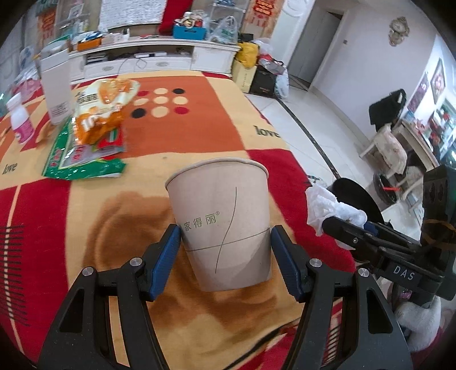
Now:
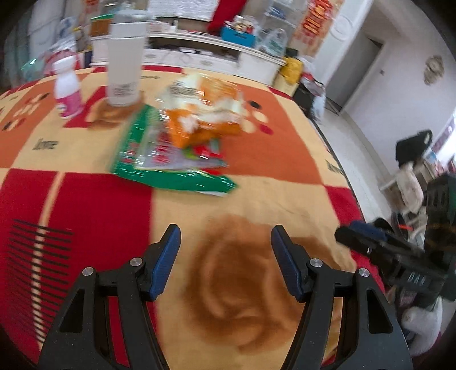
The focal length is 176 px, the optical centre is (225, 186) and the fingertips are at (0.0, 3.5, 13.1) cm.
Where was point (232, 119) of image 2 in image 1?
[116, 109]
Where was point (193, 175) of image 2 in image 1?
[90, 164]
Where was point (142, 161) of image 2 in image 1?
[62, 162]
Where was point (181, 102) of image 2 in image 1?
[84, 108]
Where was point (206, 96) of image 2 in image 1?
[106, 96]
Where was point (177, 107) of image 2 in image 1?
[81, 113]
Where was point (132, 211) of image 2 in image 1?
[57, 202]
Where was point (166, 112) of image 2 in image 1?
[75, 120]
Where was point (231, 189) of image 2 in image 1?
[123, 169]
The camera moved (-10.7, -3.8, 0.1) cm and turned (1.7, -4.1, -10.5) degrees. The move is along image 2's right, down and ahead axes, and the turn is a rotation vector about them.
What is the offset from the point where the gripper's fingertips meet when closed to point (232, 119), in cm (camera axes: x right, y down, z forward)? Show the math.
Same point in image 1: (116, 109)
Lens distortion: too large to triangulate
Depth by eye: about 18.0 cm
Right of the camera: about 0.8 cm
Down from the camera: about -7.2 cm
From the fingertips = (right, down, depth) - fingertips = (0.8, -7.2, 18.0) - (0.0, 3.5, 13.1) = (0.8, -10.7, 4.9) cm
Between the fingers? no
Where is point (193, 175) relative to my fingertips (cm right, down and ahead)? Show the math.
Same point in image 1: (90, 164)
Lens distortion: too large to triangulate
Depth by eye: about 17.9 cm
Right of the camera = (x - centre x) * depth / focal length = (193 - 225) * 17.9 / 176 = -3.3 cm
Down from the camera = (y - centre y) * depth / focal length = (175 - 186) * 17.9 / 176 = -1.1 cm
From the fingertips = (right, down, depth) - fingertips = (-3.3, -1.1, 17.9) - (0.0, 3.5, 13.1) = (-3.3, -4.6, 4.8) cm
Between the fingers? no
